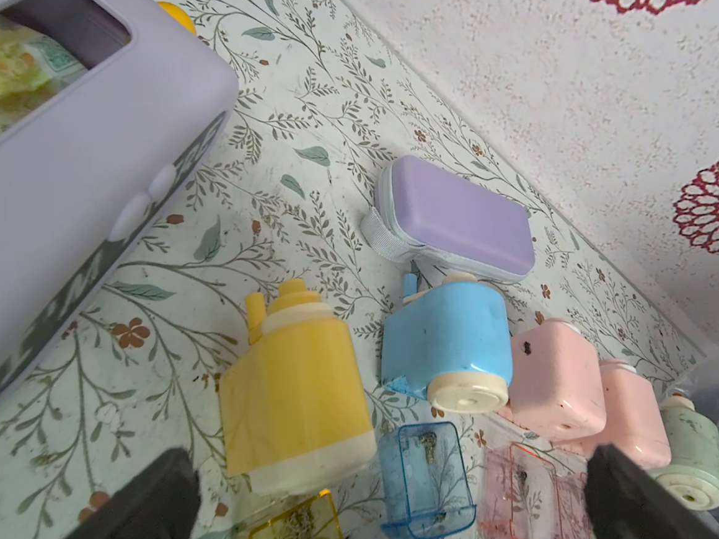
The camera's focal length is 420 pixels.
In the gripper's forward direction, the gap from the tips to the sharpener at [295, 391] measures 0.06 m.
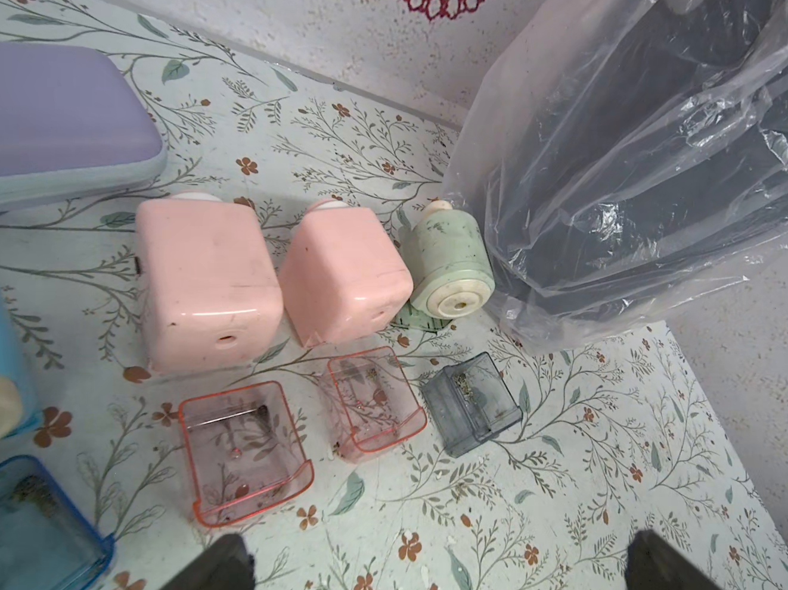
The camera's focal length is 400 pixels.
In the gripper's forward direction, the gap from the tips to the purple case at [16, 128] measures 0.15 m.
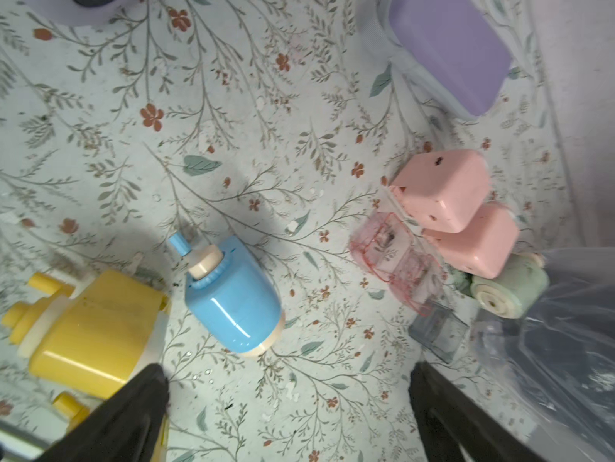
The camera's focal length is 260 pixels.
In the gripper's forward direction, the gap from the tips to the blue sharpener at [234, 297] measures 0.07 m.
